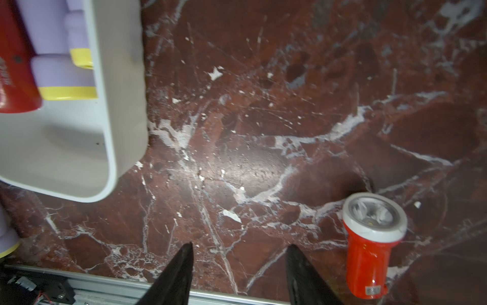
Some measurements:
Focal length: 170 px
### Exercise: find the lateral displacement from the fingertips to the red flashlight near (374, 217). (in centimetres)
Right: 12.6 centimeters.

### how far ahead along the gripper direction is the red flashlight near (374, 217)
(in centimetres)
5.6 centimeters.

